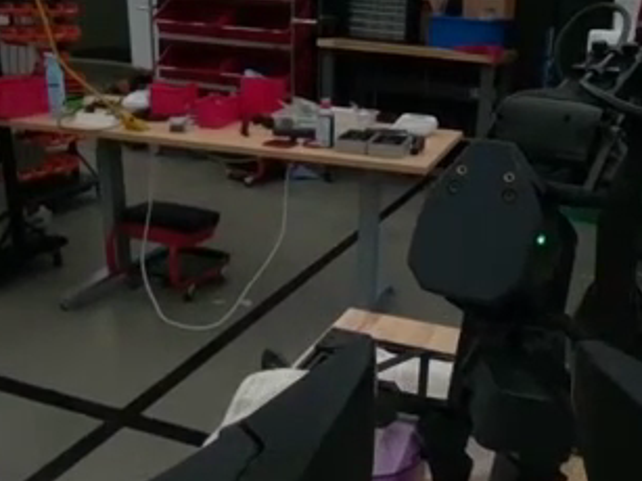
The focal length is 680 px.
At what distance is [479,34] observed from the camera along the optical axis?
15.900 ft

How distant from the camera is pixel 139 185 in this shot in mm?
4761

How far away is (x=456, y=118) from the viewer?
5.15m

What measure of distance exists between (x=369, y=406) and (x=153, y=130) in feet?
9.53

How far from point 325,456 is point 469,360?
1.027ft

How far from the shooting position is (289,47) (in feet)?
17.63

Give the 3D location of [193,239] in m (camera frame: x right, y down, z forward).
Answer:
(-0.597, -0.002, 3.390)

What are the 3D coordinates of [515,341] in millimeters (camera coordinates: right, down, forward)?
(105, 55, 354)

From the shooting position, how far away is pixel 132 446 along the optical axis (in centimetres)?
228.5

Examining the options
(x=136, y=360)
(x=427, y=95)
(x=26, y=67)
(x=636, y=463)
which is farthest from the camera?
(x=427, y=95)

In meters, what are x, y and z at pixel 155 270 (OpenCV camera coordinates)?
(-0.809, 0.155, 3.549)

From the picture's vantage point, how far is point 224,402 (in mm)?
2515

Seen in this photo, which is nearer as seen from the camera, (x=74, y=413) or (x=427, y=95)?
(x=74, y=413)

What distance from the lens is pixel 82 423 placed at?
2.42m

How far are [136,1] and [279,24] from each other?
1.33 metres

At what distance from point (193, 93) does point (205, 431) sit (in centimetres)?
155.2

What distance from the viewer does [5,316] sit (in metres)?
3.19

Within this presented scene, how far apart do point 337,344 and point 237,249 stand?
3028 millimetres

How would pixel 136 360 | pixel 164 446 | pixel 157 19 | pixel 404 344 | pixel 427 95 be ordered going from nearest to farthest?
1. pixel 404 344
2. pixel 164 446
3. pixel 136 360
4. pixel 427 95
5. pixel 157 19

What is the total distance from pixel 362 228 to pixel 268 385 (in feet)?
7.14

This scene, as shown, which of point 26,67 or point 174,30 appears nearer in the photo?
point 26,67

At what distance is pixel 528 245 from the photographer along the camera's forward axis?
30.3 centimetres

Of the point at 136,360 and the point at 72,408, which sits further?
the point at 136,360
